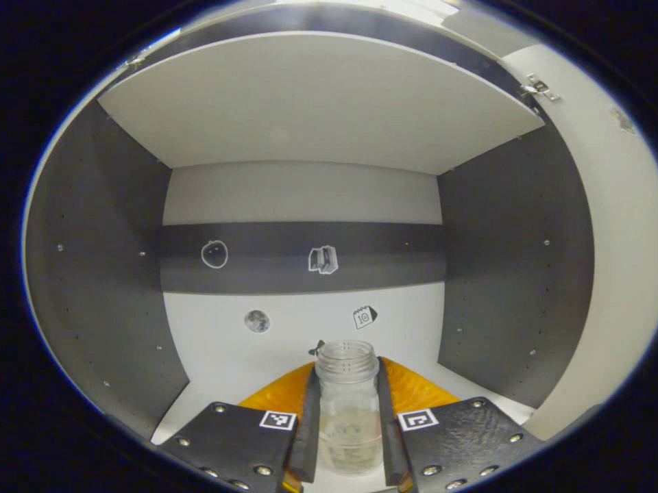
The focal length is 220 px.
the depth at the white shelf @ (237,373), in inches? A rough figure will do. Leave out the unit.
12
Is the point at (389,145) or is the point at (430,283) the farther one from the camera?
point at (430,283)
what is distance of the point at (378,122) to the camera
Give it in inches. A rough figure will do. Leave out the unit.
9
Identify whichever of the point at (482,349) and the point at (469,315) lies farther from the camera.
point at (469,315)
